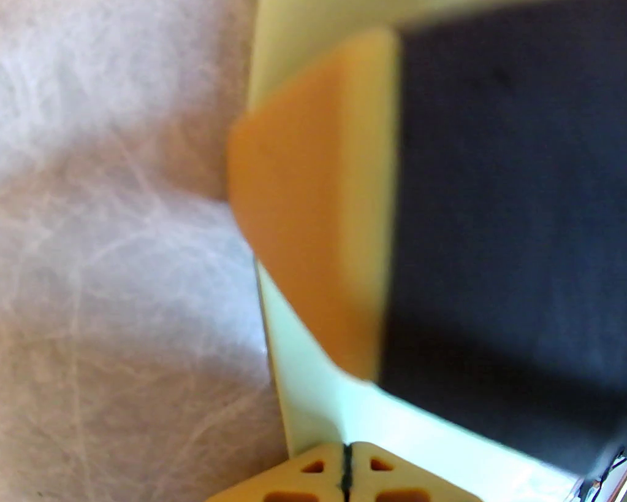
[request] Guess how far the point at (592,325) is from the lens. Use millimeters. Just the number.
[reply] 30
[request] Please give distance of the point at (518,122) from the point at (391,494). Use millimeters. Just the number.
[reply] 70
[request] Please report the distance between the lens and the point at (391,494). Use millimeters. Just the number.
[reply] 68
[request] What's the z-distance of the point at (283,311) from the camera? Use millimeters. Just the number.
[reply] 78
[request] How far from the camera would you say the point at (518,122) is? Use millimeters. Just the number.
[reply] 27
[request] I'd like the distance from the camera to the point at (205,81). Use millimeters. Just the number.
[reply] 64
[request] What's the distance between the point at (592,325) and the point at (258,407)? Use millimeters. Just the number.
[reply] 66
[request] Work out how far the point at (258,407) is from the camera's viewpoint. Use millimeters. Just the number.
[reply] 79
